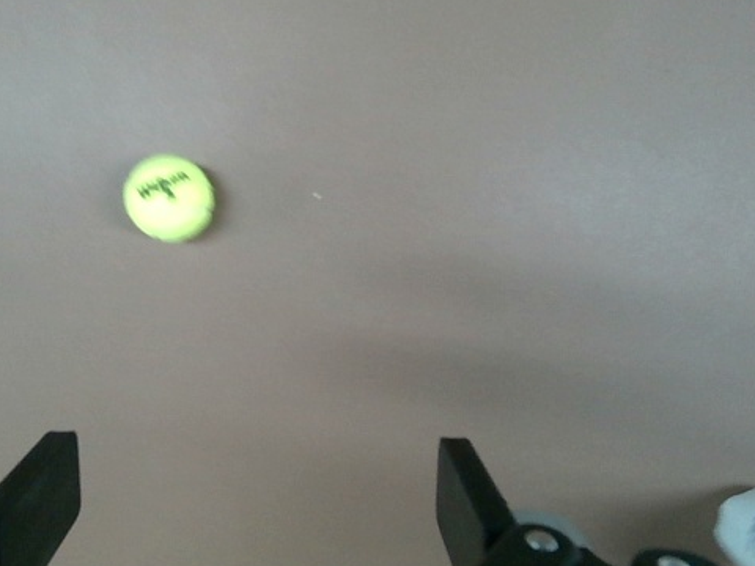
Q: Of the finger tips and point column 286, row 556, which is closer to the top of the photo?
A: The finger tips.
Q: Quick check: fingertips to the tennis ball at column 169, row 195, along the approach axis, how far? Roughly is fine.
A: 31 cm.
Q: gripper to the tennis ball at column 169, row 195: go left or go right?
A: Left.
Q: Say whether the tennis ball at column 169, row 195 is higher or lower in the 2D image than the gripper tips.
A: Higher.
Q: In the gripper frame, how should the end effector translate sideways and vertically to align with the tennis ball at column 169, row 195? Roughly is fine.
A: 9 cm to the left; 7 cm up.
